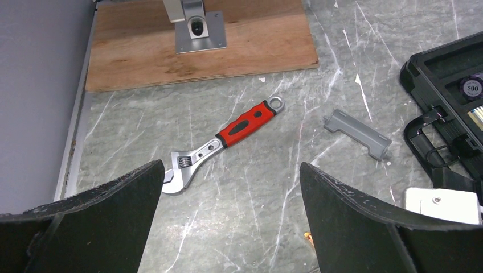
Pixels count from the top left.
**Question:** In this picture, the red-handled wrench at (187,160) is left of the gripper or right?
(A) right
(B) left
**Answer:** (B)

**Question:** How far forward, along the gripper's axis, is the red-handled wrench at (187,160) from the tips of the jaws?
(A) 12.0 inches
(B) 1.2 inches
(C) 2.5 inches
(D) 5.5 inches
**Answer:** (D)

